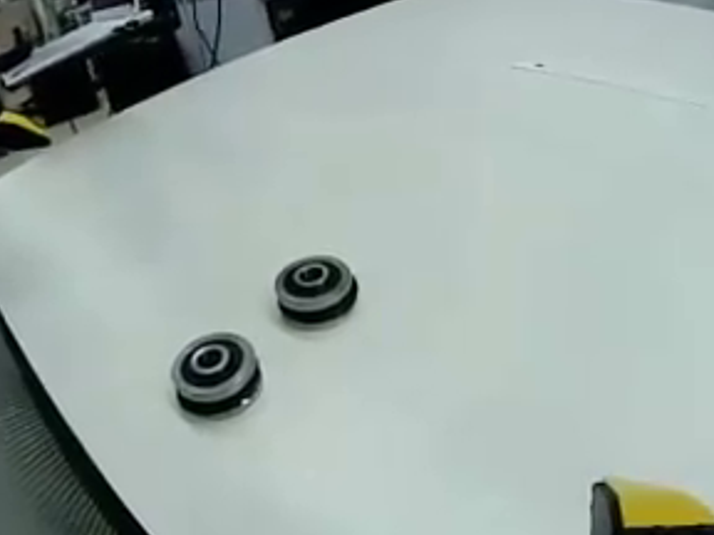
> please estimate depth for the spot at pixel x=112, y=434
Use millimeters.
I'd say 233 millimeters.
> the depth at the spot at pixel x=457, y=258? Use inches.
I'd say 12.3 inches.
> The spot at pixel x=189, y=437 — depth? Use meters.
It's roughly 0.230 meters from the lens.
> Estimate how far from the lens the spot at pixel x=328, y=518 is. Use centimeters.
I'd say 19.1 centimeters.
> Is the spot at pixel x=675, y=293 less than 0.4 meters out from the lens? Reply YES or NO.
YES
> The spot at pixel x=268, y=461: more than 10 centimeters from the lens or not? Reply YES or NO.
YES
